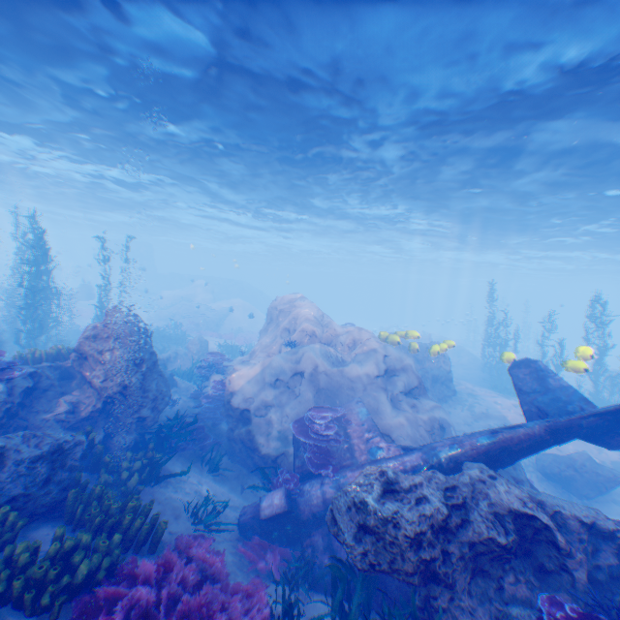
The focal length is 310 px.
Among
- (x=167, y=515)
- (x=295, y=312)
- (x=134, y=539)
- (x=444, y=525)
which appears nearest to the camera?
(x=444, y=525)

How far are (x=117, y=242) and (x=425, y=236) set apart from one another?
4754cm

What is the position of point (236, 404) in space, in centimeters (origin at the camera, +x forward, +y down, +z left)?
(1134, 346, 268)

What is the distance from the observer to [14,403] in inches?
309

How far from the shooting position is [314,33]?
8.32m

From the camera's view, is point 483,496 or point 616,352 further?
point 616,352

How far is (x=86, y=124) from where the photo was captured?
1487 cm

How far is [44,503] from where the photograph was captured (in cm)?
605

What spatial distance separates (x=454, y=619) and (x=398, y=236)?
32.2 meters

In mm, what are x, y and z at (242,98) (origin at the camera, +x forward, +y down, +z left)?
(11531, -7874, 2504)

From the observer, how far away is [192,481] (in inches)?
368

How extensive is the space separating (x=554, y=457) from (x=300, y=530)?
11.7 m

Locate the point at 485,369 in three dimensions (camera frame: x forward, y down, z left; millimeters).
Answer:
(26406, 5075, -14977)

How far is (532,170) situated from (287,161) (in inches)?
478

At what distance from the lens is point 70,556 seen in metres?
5.03

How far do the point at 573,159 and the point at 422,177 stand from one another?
21.1ft

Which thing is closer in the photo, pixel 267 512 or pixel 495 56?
pixel 267 512

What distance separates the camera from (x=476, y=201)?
1998 cm

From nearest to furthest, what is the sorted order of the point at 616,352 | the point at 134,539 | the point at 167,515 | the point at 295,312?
1. the point at 134,539
2. the point at 167,515
3. the point at 295,312
4. the point at 616,352

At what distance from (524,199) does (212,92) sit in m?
18.2

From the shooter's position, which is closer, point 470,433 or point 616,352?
point 470,433

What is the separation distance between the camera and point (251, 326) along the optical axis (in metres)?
37.5

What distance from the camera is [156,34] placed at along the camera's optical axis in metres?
8.91
